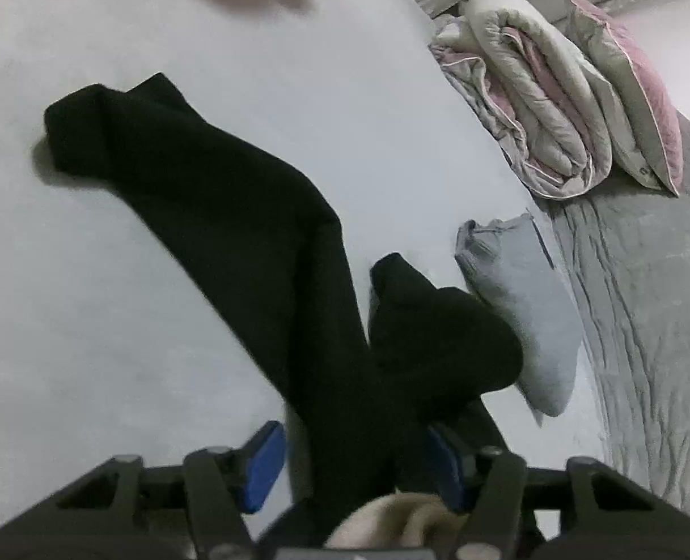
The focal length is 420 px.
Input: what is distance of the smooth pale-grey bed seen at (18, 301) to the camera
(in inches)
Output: 3.9 in
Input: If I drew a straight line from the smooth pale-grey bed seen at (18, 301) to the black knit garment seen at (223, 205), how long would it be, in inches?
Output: 3.6 in
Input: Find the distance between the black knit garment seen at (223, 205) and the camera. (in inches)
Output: 6.6 in
